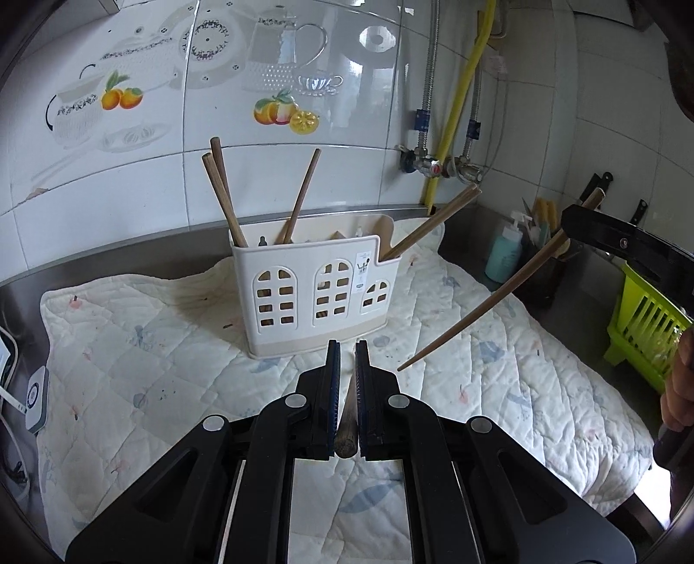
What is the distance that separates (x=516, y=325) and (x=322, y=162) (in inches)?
16.35

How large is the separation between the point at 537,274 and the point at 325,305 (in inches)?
17.60

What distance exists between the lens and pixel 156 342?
0.278 meters

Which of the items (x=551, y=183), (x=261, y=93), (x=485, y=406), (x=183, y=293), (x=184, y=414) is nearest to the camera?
(x=184, y=414)

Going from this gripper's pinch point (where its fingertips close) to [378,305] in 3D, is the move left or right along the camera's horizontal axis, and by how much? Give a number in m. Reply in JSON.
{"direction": "right", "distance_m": 0.037}

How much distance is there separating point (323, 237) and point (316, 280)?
7.1 centimetres

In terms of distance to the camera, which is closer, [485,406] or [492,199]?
[485,406]

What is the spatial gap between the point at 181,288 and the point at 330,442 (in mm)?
340

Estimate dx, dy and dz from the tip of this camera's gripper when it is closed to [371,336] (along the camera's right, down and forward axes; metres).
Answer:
(0.030, 0.040, 0.218)

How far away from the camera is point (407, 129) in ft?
1.404

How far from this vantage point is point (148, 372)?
0.777ft

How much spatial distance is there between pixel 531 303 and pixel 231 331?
1.832 feet

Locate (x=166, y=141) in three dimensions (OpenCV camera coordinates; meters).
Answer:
(-0.239, -0.182, 0.254)

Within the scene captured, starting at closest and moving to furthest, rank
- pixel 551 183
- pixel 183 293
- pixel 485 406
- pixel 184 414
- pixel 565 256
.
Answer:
pixel 184 414
pixel 485 406
pixel 183 293
pixel 565 256
pixel 551 183

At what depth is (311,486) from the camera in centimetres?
17.5

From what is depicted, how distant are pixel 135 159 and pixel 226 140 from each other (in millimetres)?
133

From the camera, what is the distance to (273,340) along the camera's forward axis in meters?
0.289

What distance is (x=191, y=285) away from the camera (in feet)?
1.065

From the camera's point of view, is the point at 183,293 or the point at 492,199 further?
the point at 492,199

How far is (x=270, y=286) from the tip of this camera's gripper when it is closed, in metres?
0.145

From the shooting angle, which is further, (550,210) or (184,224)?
(550,210)

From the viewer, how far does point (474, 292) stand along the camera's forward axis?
0.462 meters

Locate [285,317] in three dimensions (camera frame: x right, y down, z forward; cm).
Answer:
(-6.9, 4.0, 27.9)

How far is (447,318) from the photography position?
393 millimetres

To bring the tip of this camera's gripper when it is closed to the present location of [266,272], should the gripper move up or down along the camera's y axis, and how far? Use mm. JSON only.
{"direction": "up", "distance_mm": 42}

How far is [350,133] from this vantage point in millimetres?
386

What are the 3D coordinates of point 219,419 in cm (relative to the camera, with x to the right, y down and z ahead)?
(-4.0, 4.3, 6.7)
